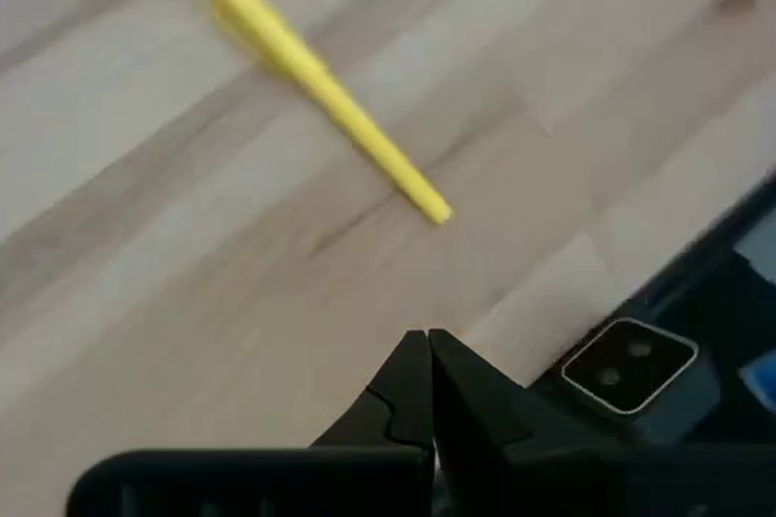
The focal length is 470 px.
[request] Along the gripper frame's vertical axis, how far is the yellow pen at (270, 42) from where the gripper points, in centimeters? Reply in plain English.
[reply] The TCP, moving up or down in the tool frame to center on the yellow pen at (270, 42), needs to go 7.4 cm up.
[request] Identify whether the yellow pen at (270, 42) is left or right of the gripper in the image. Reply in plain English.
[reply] To reach the yellow pen at (270, 42), the hand has to go left.
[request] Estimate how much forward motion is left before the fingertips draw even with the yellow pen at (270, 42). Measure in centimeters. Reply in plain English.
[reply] To be level with the yellow pen at (270, 42), the gripper must still advance 8.8 cm.
